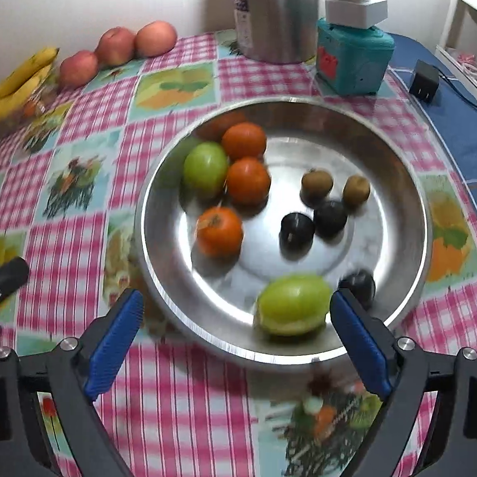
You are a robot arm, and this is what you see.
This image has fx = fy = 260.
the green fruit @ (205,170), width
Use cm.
around 3.8 centimetres

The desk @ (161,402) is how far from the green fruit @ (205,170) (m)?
around 0.187 metres

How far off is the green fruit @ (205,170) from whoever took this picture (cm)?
around 20.1 centimetres

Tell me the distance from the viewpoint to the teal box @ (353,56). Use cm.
around 21.6 centimetres

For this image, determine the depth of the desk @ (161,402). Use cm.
around 15.1 centimetres

